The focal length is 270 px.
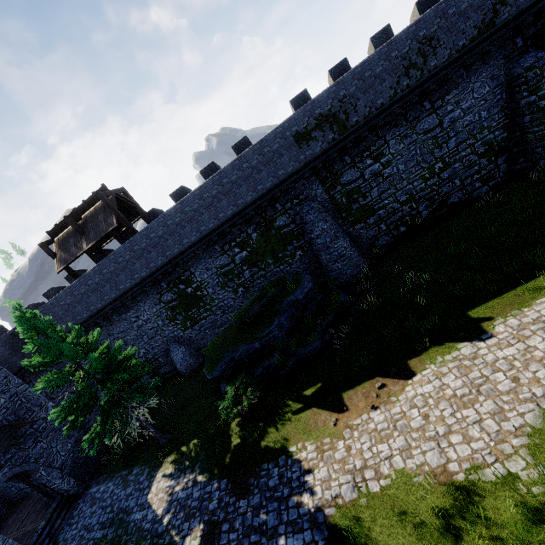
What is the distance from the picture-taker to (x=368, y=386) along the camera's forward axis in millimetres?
11016

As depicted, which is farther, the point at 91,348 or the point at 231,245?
the point at 231,245

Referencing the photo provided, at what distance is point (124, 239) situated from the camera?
22.3 meters

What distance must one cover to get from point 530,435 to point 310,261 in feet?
44.7

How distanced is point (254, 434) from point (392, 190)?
15.8m

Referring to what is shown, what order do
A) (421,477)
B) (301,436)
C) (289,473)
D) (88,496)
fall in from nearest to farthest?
(421,477) < (289,473) < (301,436) < (88,496)

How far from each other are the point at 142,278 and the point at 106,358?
20.6 feet

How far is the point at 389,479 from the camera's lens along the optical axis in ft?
26.4

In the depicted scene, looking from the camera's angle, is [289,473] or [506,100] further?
[506,100]

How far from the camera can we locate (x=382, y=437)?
353 inches

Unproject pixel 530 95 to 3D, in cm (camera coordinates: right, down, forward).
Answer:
(1358, -932, 1437)

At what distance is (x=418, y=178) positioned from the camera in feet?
55.2

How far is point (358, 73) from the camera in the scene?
1427 cm

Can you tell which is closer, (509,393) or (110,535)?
(509,393)

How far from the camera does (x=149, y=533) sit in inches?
450

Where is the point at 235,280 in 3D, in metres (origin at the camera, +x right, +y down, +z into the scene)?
(-2.67, 0.58, 19.62)

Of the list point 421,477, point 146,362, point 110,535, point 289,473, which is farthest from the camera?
point 146,362

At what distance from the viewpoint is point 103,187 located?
18.6 m

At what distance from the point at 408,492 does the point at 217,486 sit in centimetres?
745

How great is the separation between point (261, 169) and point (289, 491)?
1530 centimetres

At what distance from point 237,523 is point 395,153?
19240 millimetres

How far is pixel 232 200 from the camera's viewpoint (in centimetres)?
1688

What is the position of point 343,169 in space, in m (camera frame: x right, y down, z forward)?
(4.33, -6.31, 16.61)
